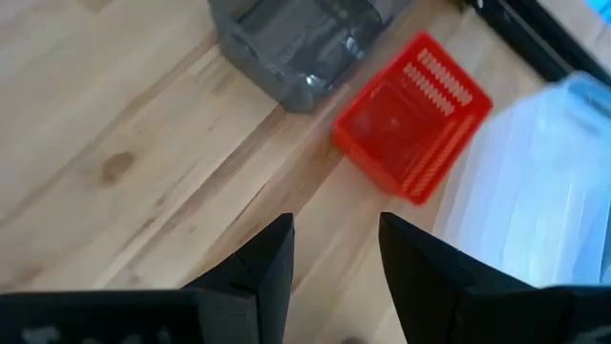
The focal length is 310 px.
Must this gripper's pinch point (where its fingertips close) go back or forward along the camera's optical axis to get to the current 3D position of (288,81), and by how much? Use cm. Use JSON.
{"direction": "forward", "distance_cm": 16.4}

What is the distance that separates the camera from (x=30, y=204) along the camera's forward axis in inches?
9.92

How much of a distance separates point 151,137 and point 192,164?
0.045 m

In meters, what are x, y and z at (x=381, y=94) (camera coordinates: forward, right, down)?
(0.359, 0.083, -0.092)

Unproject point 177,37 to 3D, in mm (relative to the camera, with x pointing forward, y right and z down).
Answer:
(307, -132, -135)

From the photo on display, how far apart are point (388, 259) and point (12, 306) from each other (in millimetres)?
85

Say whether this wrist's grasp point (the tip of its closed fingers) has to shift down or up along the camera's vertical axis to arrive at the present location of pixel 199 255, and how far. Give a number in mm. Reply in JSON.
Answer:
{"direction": "down", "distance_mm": 56}

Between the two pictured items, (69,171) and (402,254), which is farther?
(69,171)

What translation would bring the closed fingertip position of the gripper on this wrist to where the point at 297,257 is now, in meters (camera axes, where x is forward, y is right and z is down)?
(0.195, -0.022, 0.064)

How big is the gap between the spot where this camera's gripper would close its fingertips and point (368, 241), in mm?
230

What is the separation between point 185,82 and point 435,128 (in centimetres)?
28.4

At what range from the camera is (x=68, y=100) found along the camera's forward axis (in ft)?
0.892

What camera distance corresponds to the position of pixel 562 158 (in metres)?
0.420

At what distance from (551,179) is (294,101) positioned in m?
0.361

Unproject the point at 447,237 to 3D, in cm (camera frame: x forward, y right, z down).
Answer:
(35.3, 15.7, 7.3)

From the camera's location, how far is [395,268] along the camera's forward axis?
0.090 meters

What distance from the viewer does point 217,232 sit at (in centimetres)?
28.8

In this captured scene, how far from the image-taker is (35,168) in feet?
0.843

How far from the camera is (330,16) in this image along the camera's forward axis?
35.9 cm

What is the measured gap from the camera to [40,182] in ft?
0.841

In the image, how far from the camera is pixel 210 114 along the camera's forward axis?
0.997ft

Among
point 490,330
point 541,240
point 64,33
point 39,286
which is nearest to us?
point 490,330

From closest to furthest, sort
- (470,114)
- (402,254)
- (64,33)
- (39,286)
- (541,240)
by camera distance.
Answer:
(402,254) < (39,286) < (64,33) < (470,114) < (541,240)

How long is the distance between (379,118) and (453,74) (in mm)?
95

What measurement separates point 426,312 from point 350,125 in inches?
11.17

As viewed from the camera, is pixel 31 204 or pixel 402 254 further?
pixel 31 204
